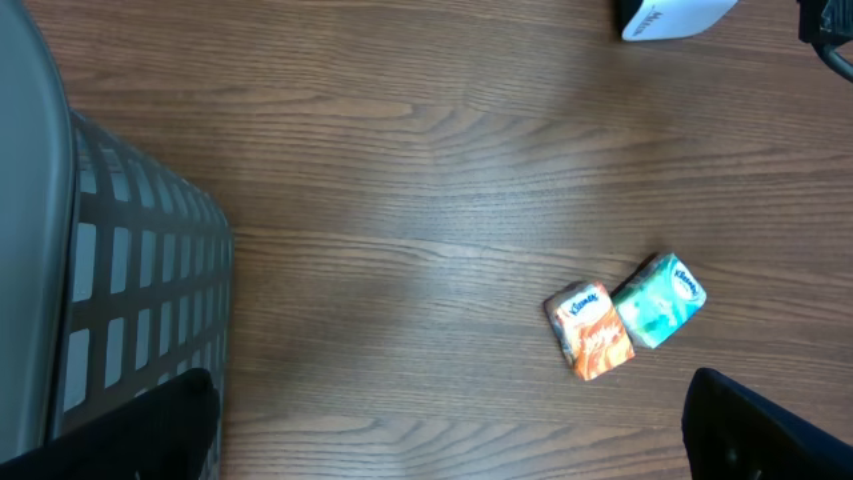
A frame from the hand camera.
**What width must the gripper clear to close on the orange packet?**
5.5 cm.

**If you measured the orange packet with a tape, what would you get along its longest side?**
7.8 cm.

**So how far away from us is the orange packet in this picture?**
37.6 cm.

